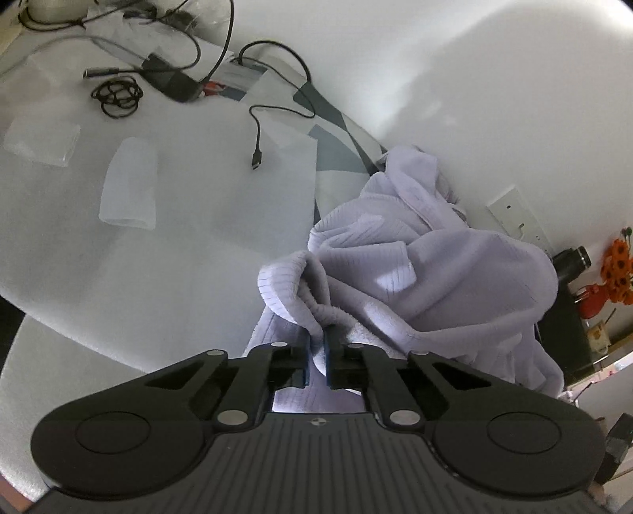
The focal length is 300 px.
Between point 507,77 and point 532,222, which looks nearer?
point 507,77

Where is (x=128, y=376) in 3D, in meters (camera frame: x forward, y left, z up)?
(0.120, 0.097, -0.058)

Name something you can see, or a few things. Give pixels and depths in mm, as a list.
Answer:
- white sheet (177, 237): 175 mm

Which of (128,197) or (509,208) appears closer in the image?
(128,197)

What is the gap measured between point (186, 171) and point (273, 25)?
0.358 metres

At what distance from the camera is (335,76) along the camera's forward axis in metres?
0.436

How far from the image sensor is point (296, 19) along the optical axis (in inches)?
13.94

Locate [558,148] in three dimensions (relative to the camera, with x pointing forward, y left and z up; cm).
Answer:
(45.7, -53.8, 25.8)

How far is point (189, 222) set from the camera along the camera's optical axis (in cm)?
18.6

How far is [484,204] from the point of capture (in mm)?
604

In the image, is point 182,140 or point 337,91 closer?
point 182,140

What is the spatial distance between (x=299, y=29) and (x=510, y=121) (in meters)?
0.436

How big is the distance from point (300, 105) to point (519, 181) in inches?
20.28

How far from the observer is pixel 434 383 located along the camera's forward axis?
0.235 ft

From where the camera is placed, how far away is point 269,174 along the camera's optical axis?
0.884 ft

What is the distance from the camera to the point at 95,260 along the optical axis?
127mm

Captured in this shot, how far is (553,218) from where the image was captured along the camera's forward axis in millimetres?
599

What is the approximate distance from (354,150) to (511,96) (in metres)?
0.355
